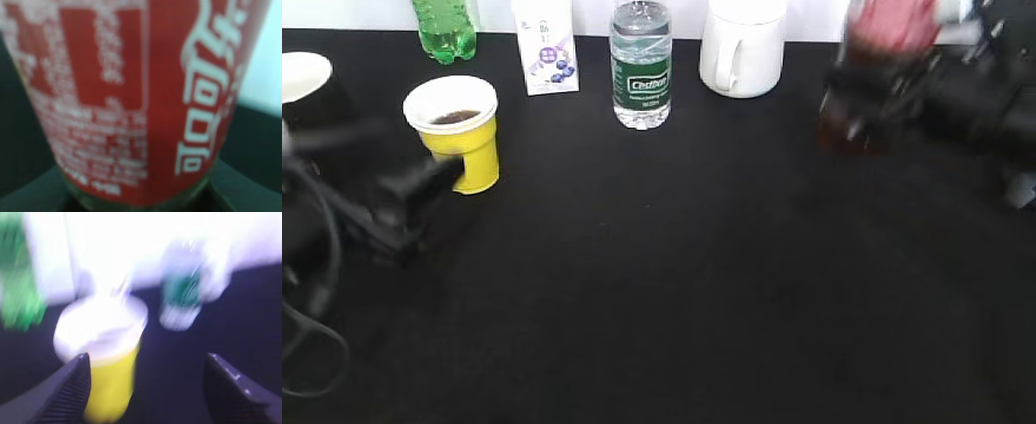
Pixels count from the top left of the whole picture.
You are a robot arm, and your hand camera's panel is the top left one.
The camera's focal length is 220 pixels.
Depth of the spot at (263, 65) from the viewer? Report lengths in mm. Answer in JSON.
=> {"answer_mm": 264}
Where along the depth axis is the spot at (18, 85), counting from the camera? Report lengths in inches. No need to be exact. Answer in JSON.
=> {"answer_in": 12}
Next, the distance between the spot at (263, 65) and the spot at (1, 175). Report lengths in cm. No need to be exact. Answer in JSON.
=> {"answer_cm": 30}
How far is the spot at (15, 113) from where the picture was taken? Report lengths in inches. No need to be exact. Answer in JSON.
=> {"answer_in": 10}
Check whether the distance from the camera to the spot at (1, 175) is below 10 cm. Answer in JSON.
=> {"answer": false}
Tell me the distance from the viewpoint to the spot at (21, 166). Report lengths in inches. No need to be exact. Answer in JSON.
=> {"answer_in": 8}
